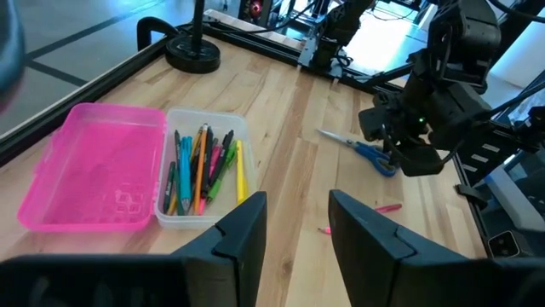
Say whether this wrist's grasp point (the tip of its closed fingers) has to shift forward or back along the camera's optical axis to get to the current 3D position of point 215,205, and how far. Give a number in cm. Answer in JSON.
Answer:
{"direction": "forward", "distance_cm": 28.4}

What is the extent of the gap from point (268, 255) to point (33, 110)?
181.2cm

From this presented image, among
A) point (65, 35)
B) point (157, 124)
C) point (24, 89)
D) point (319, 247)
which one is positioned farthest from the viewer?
point (65, 35)

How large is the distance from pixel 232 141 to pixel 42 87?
1829mm

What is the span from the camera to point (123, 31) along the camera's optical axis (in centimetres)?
236.6

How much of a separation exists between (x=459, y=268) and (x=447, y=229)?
52.6cm

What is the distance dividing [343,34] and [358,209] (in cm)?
69.1

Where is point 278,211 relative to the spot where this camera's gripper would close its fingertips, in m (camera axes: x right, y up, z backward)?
(-0.004, -0.064, -0.304)

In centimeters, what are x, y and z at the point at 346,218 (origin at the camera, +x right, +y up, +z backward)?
(2.2, -1.9, -8.5)

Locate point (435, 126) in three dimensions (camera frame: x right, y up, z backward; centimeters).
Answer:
(21.3, 3.9, -36.1)

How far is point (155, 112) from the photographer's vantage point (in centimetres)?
45.5

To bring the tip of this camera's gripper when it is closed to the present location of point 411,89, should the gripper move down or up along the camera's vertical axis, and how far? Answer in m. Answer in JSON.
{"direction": "up", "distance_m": 0.118}

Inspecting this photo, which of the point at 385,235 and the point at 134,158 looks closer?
the point at 385,235

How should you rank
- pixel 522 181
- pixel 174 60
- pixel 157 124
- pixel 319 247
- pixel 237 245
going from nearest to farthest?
pixel 237 245 < pixel 319 247 < pixel 157 124 < pixel 174 60 < pixel 522 181

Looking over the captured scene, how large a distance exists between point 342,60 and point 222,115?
47.0 centimetres

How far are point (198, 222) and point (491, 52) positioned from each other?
42.5cm

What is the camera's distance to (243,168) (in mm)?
440

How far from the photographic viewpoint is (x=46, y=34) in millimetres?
2046

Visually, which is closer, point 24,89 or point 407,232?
point 407,232

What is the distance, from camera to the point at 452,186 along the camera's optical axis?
0.568 metres

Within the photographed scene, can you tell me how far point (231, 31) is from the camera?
771 mm

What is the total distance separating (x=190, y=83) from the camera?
0.587m

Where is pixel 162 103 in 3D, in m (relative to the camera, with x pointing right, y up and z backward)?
(-0.212, 0.099, -0.519)

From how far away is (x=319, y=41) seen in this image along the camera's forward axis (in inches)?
28.22

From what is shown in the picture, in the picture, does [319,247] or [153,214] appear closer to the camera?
[153,214]

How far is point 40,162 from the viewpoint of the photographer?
0.338 metres

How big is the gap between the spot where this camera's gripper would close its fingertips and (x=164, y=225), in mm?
274
